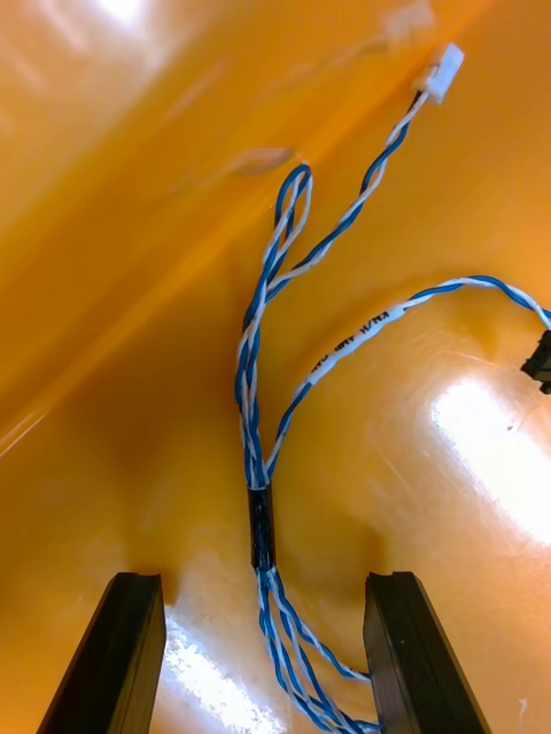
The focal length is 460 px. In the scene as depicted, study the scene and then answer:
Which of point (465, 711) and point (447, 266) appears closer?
point (465, 711)

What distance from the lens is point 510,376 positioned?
97 millimetres

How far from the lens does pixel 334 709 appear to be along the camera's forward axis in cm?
11.0

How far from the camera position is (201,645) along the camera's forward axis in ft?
0.364

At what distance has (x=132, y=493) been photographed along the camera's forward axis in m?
0.101

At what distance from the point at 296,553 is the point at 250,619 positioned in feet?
0.071

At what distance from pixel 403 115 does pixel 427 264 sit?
0.028 m

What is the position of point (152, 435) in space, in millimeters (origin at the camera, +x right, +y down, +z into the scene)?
(-24, 15, 97)

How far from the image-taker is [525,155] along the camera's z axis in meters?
0.086

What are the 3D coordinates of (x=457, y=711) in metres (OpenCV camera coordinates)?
(0.029, 0.053, 0.069)

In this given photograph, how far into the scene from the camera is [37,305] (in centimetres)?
9.0

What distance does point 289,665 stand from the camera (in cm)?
10.9

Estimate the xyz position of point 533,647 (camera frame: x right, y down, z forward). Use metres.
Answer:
(0.068, 0.071, 0.114)

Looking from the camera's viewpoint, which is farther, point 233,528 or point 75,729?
point 233,528

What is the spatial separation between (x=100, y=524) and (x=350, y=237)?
8.3 cm

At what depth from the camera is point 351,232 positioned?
0.088 m

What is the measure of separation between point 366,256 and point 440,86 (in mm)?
31

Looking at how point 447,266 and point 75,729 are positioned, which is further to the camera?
point 447,266

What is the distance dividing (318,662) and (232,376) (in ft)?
0.250

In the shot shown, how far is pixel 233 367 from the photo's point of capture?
0.094m
